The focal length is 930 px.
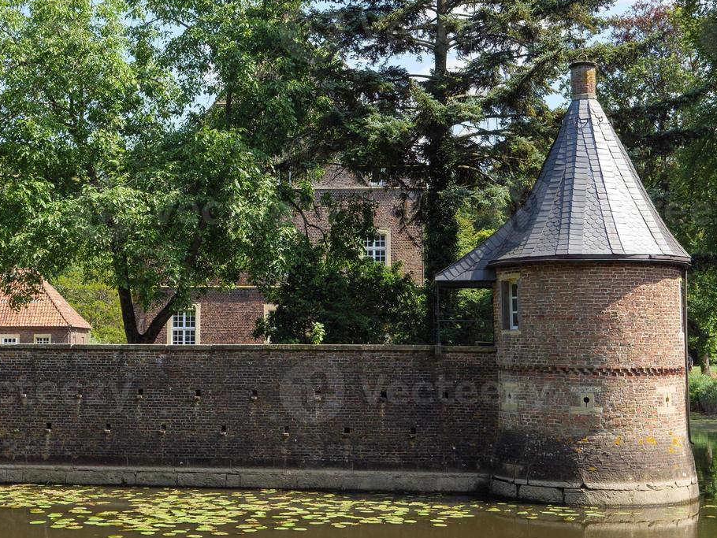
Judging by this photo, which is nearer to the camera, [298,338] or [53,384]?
[53,384]

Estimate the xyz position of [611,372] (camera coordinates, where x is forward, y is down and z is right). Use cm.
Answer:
(1416, 155, 377)

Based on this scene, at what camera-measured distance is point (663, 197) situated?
22.2 metres

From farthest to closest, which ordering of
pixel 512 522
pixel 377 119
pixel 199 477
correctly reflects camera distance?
pixel 377 119
pixel 199 477
pixel 512 522

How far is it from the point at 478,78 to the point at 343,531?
1161 centimetres

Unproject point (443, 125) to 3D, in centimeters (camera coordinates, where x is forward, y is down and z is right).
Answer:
(1903, -294, 173)

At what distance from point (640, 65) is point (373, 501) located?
2036 centimetres

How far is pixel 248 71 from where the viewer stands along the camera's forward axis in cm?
2072

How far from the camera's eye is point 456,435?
15.5m

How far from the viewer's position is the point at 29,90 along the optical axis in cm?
2044

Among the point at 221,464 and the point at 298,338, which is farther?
the point at 298,338

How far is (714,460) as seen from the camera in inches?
767

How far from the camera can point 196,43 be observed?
2140 centimetres

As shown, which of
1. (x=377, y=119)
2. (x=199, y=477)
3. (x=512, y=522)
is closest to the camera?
(x=512, y=522)

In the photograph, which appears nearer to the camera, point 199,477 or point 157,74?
point 199,477

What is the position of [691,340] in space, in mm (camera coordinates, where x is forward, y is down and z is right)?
(38231, 2860, 13341)

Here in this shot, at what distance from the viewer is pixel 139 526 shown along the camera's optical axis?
12.0m

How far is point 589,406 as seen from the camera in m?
14.1

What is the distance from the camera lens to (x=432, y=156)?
19949 millimetres

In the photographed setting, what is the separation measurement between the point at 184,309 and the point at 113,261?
2.36 metres

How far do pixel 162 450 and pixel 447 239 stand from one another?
805 centimetres

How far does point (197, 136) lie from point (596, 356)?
9.64 meters

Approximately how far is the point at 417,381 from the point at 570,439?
8.84ft
